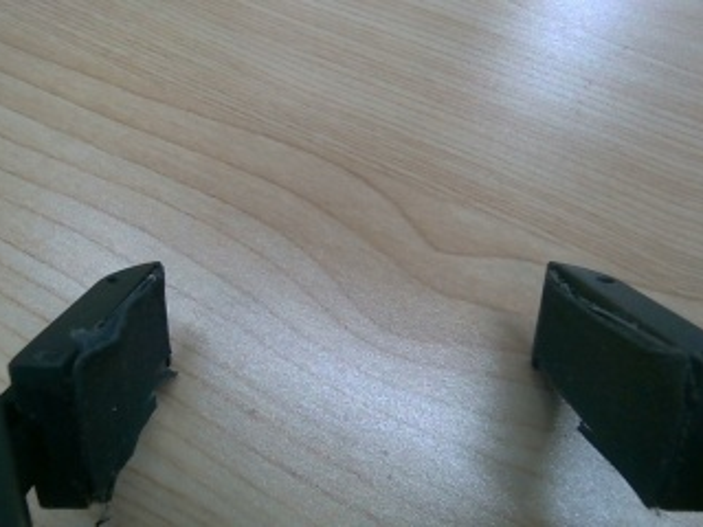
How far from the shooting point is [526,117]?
14.3cm

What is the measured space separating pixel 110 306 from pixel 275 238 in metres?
0.053

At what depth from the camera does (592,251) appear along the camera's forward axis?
0.124 meters

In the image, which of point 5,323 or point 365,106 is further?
point 365,106

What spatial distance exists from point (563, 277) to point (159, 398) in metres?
0.083

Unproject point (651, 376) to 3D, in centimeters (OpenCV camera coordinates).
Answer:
(4.0, 1.5, 6.6)

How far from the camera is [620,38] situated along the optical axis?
162 millimetres

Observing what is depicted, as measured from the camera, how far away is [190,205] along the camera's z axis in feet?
0.396

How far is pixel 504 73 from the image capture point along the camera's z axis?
0.495 ft

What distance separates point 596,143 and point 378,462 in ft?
0.350

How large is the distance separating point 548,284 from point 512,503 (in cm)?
4.4

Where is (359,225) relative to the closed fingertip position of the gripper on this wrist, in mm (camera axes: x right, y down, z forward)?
(3, -16, 9)

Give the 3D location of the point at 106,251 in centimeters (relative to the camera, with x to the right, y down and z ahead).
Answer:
(-6.0, -0.3, 11.2)

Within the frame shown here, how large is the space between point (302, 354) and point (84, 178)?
76 millimetres

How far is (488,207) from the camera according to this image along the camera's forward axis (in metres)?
0.127

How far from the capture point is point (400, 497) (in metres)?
0.094

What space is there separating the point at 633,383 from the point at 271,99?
115 mm

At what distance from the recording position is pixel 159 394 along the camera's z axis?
3.88 inches

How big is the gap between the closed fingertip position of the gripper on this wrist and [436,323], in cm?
2.1

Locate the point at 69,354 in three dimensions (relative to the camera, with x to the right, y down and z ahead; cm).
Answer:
(-3.6, 1.2, 5.8)

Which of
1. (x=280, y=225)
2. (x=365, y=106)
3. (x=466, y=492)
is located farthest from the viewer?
(x=365, y=106)

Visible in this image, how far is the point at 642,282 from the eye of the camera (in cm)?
12.1

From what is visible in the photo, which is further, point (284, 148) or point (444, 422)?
point (284, 148)

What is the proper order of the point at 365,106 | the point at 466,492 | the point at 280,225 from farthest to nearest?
the point at 365,106, the point at 280,225, the point at 466,492

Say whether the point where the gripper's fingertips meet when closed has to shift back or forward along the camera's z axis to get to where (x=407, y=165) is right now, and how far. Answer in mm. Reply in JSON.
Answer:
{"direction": "forward", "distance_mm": 19}

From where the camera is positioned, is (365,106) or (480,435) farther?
(365,106)

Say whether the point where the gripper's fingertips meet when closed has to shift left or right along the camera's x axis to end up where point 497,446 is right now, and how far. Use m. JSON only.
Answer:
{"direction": "right", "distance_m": 0.031}
